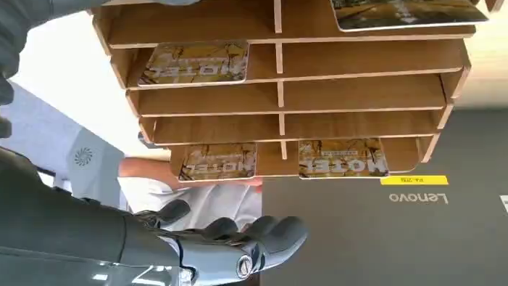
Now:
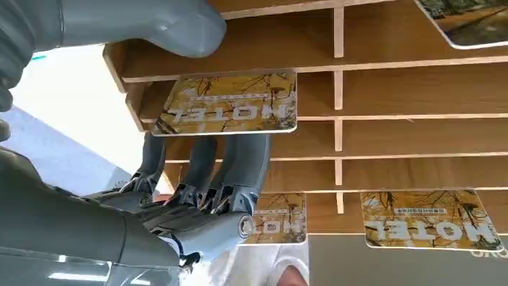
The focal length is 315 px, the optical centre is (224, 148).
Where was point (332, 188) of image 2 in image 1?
[277, 137]
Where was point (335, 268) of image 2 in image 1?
[284, 213]
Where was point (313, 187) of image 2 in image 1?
[262, 137]
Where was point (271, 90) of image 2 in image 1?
[229, 55]
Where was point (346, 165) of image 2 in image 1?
[287, 119]
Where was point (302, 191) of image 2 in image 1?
[254, 141]
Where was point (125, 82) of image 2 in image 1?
[111, 48]
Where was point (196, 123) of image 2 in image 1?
[172, 77]
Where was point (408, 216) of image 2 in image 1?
[330, 157]
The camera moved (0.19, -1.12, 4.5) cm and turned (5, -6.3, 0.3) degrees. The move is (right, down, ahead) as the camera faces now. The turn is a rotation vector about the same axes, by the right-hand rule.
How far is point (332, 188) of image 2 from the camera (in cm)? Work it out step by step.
Match in image 1: (277, 137)
Lens distortion: small
Corrected for the turn = (277, 137) rotated by (-5, 6.3, -0.3) degrees = (314, 164)
Disparity in y = 164 − 188 = -24 px
Pixels from centre = 164 − 148 = 16 px
Depth = (focal length × move down − pixels from centre × move ahead) / disparity = (315 × (-1.12) − 16 × 4.5) / (-24) = (-352.8 − 72) / (-24) = -424.8 / (-24) = 17.7 cm
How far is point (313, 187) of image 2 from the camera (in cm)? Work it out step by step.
Match in image 1: (262, 137)
Lens distortion: small
Corrected for the turn = (262, 137) rotated by (-5, 6.3, -0.3) degrees = (298, 164)
Disparity in y = 164 − 187 = -23 px
Pixels from centre = 164 − 148 = 16 px
Depth = (focal length × move down − pixels from centre × move ahead) / disparity = (315 × (-1.12) − 16 × 4.5) / (-23) = (-352.8 − 72) / (-23) = -424.8 / (-23) = 18.5 cm
